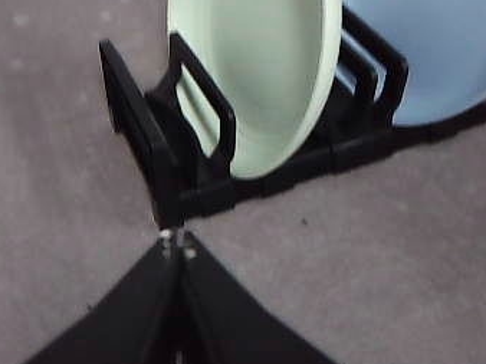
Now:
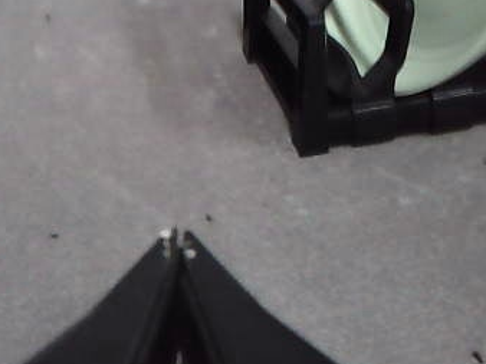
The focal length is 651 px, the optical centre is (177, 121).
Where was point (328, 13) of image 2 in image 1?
[179, 88]
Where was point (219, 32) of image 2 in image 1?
[89, 98]
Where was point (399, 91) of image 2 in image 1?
[234, 173]
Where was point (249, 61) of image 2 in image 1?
[116, 131]
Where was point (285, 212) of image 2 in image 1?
hidden
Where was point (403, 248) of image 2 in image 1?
hidden
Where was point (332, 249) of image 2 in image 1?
hidden
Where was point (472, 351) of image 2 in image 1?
out of view
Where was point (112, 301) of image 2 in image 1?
on the gripper
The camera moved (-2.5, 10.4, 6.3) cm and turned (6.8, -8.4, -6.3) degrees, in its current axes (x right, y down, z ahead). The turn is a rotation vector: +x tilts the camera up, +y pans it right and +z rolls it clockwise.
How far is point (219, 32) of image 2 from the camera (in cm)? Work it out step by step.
In image 1: (89, 98)
Lens distortion: small
With the camera's turn undone = (89, 98) rotated by (-6.8, 8.4, 6.3) degrees = (184, 171)
Shift in y = 171 - 32 = 139 px
Pixels from centre = 171 - 121 = 50 px
Depth = (focal length * move down - pixels from centre * move ahead) / shift = (651 * 10.4 - 50 * 6.3) / 139 = (6770.4 - 315) / 139 = 6455.4 / 139 = 46.4 cm
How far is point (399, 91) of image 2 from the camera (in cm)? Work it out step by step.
In image 1: (234, 173)
Lens distortion: small
With the camera's turn undone = (234, 173) rotated by (-6.8, 8.4, 6.3) degrees = (323, 266)
Shift in y = 266 - 91 = 175 px
Pixels from centre = 266 - 121 = 145 px
Depth = (focal length * move down - pixels from centre * move ahead) / shift = (651 * 10.4 - 145 * 6.3) / 175 = (6770.4 - 913.5) / 175 = 5856.9 / 175 = 33.5 cm
